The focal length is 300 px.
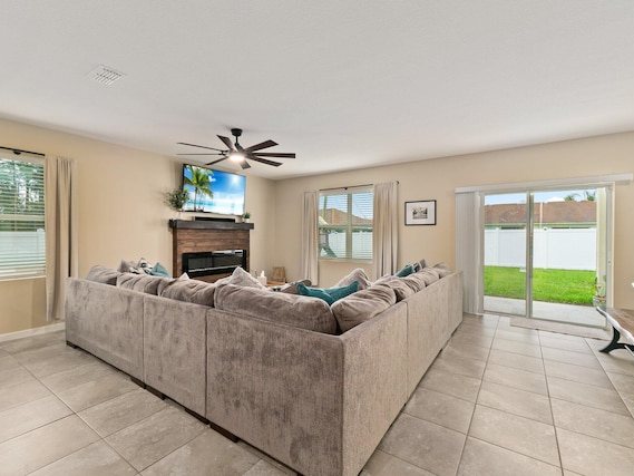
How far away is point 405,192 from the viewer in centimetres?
563

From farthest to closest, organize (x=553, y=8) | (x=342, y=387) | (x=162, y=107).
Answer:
1. (x=162, y=107)
2. (x=553, y=8)
3. (x=342, y=387)

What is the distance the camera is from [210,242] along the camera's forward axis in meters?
5.70

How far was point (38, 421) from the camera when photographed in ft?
6.37

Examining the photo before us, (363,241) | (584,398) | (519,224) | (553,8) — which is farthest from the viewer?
(363,241)

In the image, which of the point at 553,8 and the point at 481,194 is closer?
the point at 553,8

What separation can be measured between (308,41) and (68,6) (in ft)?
4.74

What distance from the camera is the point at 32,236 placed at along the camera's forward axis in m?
3.64

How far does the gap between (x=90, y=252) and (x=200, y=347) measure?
130 inches

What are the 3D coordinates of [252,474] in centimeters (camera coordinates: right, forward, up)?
(-34, 158, -124)

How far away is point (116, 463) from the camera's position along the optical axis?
161 cm

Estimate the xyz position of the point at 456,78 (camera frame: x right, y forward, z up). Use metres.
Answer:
(1.17, 2.63, 1.35)

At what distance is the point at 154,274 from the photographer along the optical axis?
3364 millimetres

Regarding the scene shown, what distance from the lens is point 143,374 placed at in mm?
2377

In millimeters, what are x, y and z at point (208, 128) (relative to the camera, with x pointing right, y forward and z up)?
(-1373, 3768, 1381)

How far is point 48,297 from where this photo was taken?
3665 millimetres

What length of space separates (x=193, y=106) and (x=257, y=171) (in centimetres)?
314

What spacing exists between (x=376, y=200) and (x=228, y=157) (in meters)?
3.07

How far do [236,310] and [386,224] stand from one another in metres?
4.32

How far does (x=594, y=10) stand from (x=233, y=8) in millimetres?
2133

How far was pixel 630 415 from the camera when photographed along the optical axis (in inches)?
87.7

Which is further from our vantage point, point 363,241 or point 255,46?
point 363,241

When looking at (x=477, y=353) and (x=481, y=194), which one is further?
(x=481, y=194)
